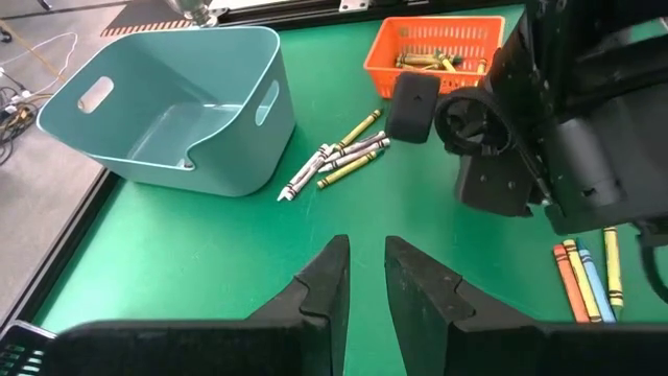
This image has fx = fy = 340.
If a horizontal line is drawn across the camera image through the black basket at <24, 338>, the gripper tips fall above it.
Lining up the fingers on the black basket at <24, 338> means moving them 30 cm left and 18 cm down.
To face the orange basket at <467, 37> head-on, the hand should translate 16 cm right and 10 cm up.
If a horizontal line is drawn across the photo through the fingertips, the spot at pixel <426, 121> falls above it.
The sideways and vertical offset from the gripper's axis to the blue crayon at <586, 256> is 20 cm right and 9 cm down.
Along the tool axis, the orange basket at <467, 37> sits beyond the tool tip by 39 cm.
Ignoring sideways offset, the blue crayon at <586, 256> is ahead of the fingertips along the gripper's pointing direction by 15 cm.
